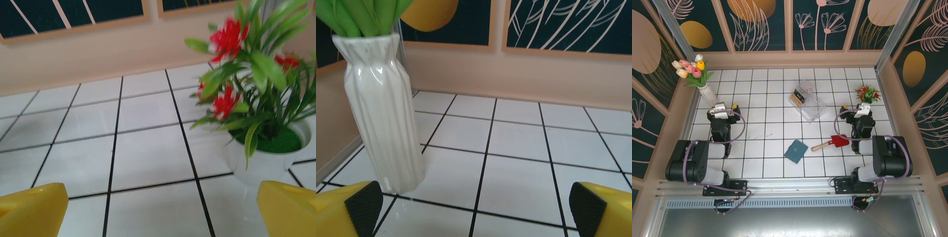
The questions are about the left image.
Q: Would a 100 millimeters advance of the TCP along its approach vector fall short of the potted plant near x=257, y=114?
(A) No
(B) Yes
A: (A)
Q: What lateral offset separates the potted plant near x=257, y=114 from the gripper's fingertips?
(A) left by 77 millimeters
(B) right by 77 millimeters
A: (B)
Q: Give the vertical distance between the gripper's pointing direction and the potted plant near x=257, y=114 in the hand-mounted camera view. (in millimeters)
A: up by 8 millimeters
